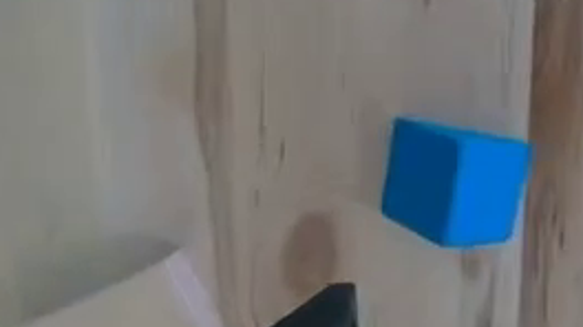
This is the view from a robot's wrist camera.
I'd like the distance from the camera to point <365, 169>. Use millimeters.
213mm.
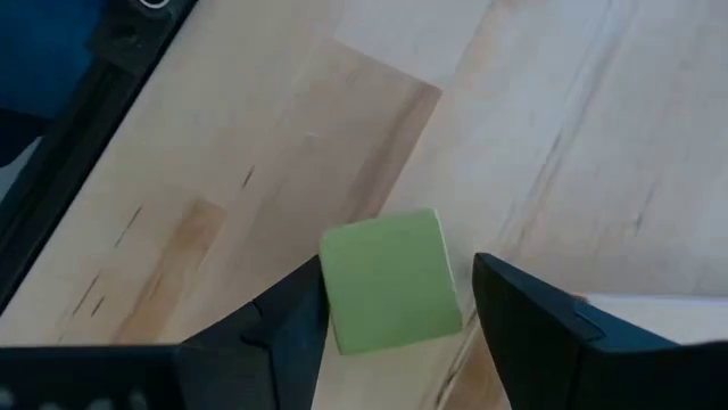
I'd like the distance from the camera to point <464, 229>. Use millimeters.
114mm.
